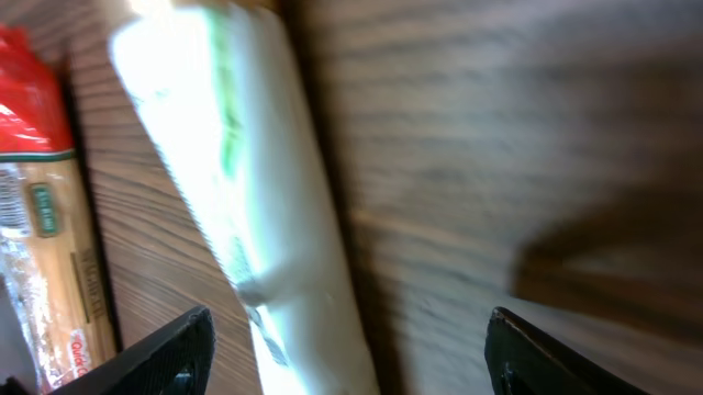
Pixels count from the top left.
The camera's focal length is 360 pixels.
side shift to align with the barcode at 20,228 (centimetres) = left 19.3
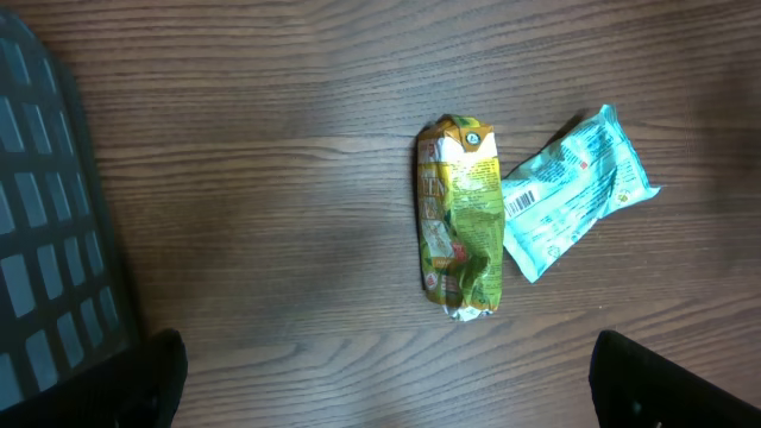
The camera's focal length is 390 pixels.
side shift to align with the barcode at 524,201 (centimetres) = right 10.9
